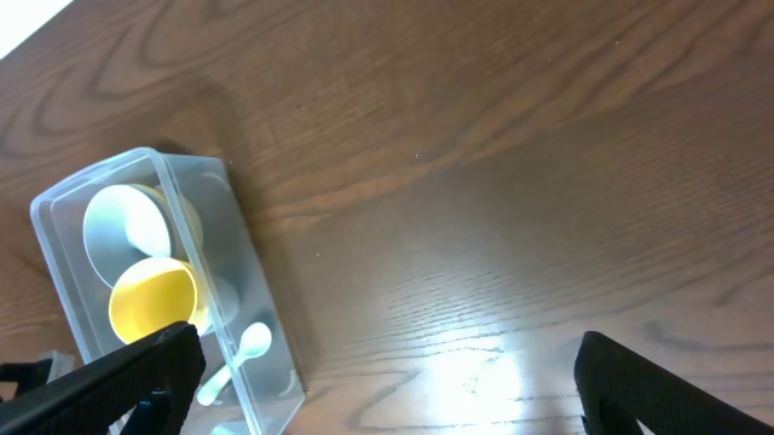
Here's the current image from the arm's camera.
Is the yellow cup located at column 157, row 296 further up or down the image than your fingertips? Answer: up
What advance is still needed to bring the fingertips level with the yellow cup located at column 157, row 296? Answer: 8.9 inches
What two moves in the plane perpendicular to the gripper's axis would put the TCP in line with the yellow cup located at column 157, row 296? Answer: left 8.3 inches, down 5.8 inches
